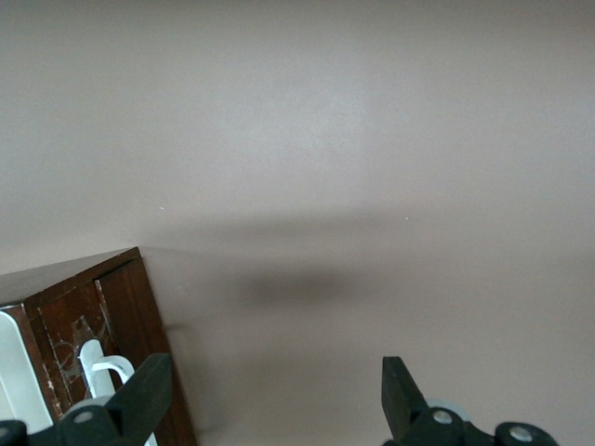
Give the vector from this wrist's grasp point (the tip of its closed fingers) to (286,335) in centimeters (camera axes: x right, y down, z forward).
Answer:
(-0.8, 10.3, 35.6)

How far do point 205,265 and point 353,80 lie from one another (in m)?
0.313

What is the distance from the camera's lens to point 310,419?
0.546 metres

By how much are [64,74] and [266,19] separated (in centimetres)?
26.4

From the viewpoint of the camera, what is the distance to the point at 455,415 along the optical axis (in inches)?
4.03

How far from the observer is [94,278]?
387 mm

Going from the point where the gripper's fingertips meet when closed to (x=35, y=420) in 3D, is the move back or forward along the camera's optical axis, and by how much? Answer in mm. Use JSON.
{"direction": "forward", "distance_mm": 129}

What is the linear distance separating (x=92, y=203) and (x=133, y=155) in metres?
0.088

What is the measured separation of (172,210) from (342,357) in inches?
12.56

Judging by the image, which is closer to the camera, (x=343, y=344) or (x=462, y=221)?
(x=462, y=221)

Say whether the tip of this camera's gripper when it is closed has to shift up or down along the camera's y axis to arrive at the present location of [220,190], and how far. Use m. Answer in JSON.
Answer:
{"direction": "up", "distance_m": 0.102}

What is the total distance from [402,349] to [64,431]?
49.2 cm

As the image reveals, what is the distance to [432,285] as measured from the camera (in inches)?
19.88

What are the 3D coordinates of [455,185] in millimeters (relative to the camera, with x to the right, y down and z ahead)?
(206, -57, 478)

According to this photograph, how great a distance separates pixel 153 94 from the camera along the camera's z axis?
457mm

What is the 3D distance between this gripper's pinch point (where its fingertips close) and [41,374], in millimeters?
258

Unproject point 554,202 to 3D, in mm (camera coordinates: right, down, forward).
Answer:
(342, -35, 482)

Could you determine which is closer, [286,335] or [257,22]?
[257,22]

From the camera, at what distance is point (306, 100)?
458mm

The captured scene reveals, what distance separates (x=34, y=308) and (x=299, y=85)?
0.367 metres

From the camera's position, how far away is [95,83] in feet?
1.491

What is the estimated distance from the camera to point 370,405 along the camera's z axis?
0.541 m

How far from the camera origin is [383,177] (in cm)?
47.7

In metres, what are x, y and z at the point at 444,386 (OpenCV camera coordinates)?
(0.215, 0.237, 0.535)

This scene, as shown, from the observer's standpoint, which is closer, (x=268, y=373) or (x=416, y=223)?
(x=416, y=223)
